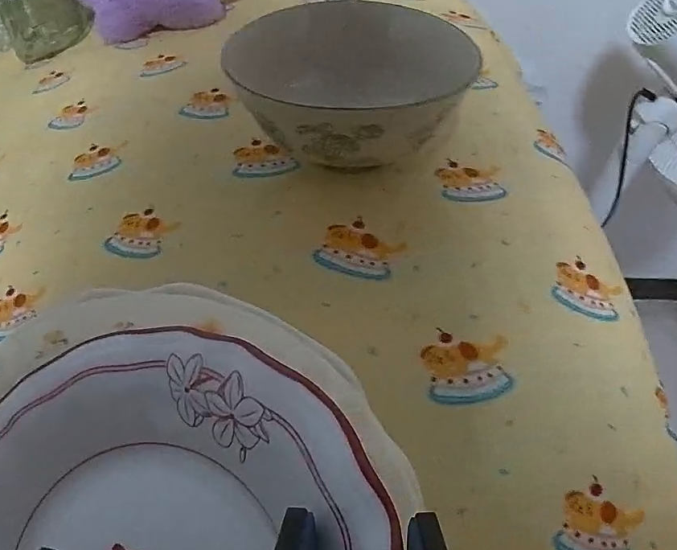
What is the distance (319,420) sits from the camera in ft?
0.399

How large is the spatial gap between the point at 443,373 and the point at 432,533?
0.112m

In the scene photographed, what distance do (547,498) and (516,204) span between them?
15.9 cm

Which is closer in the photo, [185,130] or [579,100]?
[185,130]

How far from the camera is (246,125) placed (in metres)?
0.304

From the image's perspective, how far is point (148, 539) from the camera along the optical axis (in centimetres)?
12.4

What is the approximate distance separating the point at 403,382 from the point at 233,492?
0.302 feet

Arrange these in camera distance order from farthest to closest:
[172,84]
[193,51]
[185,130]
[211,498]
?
[193,51]
[172,84]
[185,130]
[211,498]

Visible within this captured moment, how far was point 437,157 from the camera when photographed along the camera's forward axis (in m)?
0.284

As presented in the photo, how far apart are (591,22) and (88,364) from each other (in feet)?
2.158

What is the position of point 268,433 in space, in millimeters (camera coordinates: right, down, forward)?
(-19, 43, 128)

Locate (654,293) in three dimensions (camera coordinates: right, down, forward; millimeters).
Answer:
(792, 1, 1074)

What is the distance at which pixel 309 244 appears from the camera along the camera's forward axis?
9.57 inches

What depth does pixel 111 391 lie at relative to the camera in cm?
14.0

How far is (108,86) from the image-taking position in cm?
35.3

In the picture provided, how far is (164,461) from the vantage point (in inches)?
5.40

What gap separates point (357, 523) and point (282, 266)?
0.148 m

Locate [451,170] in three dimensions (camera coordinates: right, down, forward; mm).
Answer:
(63, -62, 277)

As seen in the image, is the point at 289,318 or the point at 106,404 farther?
the point at 289,318

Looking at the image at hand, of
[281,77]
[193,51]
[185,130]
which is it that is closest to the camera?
[281,77]

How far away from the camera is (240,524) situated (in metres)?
0.125

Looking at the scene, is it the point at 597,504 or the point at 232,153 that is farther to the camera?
the point at 232,153

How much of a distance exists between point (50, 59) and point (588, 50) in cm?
62.4
